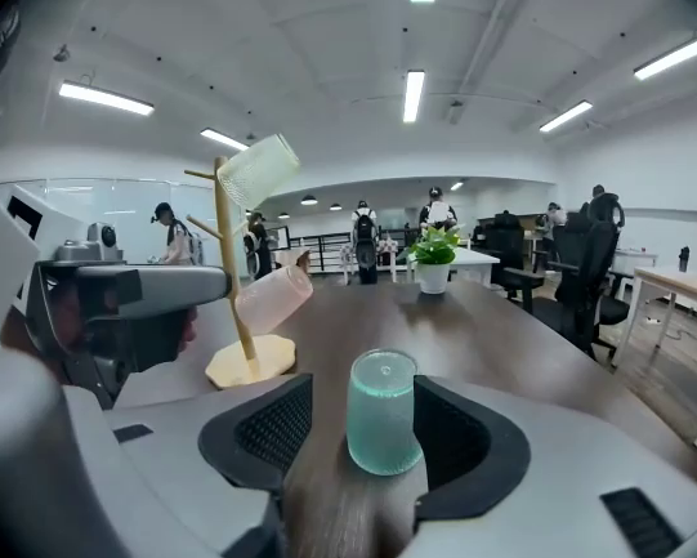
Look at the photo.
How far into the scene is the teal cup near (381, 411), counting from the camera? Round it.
0.1 m
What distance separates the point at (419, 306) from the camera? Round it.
0.5 m
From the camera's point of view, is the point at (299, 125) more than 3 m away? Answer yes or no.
yes
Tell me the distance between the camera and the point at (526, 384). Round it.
0.2 m
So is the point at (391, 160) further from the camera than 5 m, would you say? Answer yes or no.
no
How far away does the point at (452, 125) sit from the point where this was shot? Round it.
3.2 m
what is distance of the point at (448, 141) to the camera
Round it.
3.4 m
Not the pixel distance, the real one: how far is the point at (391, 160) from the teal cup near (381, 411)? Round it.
4.7 m
